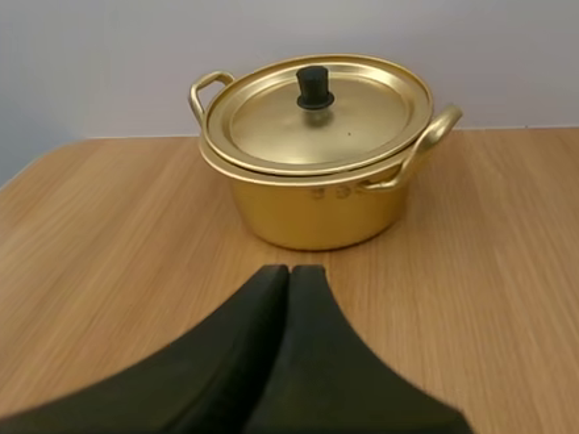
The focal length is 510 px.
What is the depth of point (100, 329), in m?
0.30
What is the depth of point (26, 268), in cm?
35.8
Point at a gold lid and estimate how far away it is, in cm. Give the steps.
Position in the image: (321, 115)
Edges: (204, 129), (430, 101)
Size in pixels = √((430 − 204)² + (129 − 101)²) = 228 px
Real size ≈ 15.9 cm
Distance from the camera = focal length × real size / size in pixels = 510 × 15.9 / 228 = 35.6 cm
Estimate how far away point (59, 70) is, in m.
0.49
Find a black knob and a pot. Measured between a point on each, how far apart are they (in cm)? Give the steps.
Black knob: at (313, 78), depth ≈ 35.4 cm
Pot: at (319, 141), depth ≈ 32.7 cm
Offset across the image ≈ 4.5 cm
Depth offset = 35.4 − 32.7 = 2.7 cm
Distance = √(offset across the image² + depth offset²) = √(4.5² + 2.7²) = 5.2 cm
